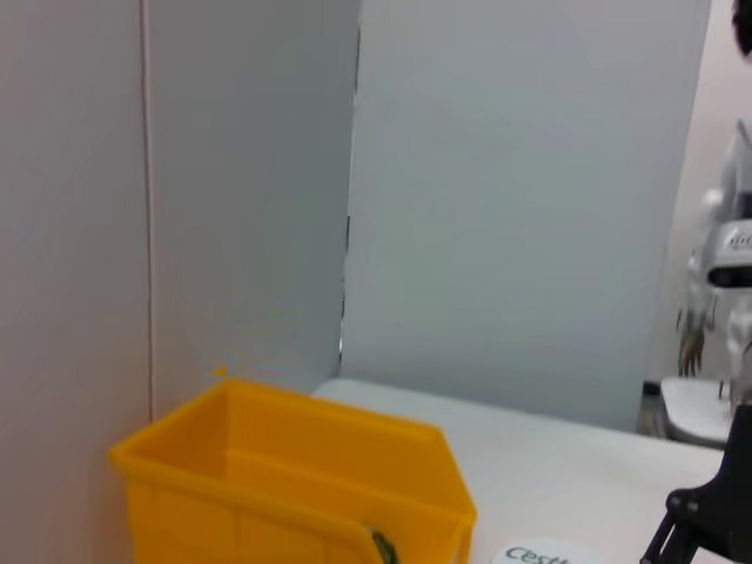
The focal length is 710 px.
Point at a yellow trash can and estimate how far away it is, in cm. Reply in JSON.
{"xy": [260, 475], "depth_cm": 58.0}
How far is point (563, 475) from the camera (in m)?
0.711
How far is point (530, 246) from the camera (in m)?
0.881
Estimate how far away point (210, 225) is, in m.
0.580
